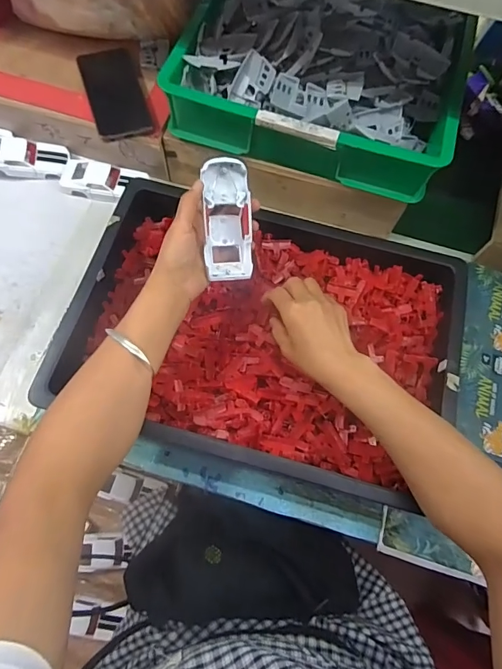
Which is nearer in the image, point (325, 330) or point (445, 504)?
point (445, 504)

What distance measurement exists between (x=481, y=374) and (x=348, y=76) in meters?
0.427

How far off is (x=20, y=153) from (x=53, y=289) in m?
0.225

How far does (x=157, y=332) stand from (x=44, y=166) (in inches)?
15.61

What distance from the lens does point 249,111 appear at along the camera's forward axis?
1.717 ft

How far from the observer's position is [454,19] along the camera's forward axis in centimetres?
57.4

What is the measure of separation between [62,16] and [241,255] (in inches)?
17.83

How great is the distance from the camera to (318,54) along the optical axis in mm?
511

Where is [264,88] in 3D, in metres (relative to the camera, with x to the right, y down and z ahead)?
(0.016, -0.304, 0.513)

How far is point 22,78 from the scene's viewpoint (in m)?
0.600

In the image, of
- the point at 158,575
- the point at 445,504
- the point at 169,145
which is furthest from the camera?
the point at 169,145

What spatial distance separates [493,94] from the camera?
77.6 centimetres

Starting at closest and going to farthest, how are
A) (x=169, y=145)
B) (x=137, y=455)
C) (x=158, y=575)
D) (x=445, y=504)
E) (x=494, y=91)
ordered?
(x=445, y=504)
(x=158, y=575)
(x=137, y=455)
(x=169, y=145)
(x=494, y=91)

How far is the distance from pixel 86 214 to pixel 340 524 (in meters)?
0.559

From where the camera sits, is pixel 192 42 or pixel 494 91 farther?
pixel 494 91

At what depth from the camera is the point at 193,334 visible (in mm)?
533

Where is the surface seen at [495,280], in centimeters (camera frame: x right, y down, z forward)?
(36.2, -8.0, 61.6)

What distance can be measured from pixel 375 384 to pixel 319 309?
97 mm

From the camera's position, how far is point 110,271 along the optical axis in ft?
1.691

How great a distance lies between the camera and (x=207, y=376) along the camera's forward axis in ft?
1.635

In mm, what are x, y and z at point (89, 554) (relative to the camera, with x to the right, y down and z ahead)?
(-249, 339, 640)

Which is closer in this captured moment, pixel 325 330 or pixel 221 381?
pixel 325 330

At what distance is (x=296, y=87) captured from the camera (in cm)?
50.8
